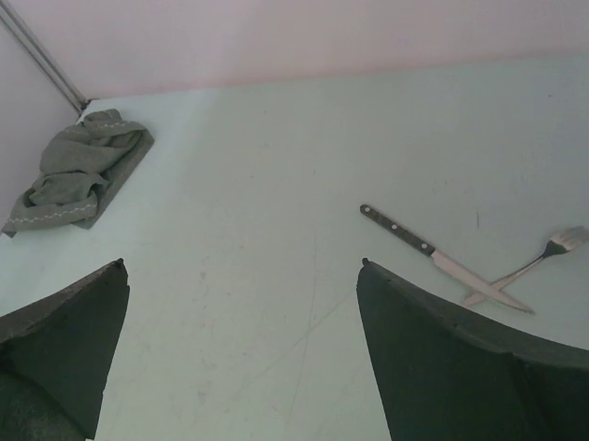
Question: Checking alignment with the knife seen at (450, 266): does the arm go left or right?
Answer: right

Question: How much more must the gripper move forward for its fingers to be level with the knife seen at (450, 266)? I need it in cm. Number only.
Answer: 18

